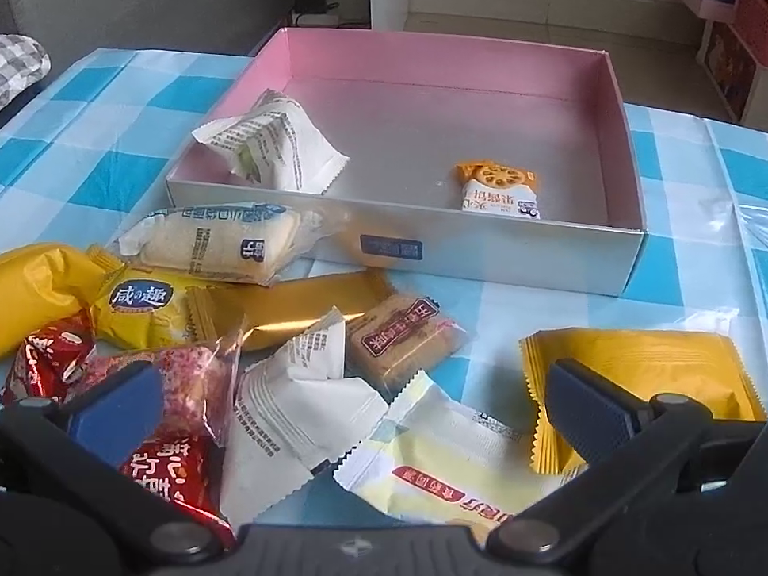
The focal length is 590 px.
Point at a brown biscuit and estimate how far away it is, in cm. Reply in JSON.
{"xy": [403, 339], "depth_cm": 25.3}
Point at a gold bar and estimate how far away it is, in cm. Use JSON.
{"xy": [311, 312], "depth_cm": 27.5}
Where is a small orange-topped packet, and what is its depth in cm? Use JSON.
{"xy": [498, 185], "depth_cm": 32.7}
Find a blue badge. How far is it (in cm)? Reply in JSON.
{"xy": [141, 308], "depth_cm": 26.9}
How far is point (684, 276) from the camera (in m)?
0.291
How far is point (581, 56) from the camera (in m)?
0.392
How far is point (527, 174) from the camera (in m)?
0.343
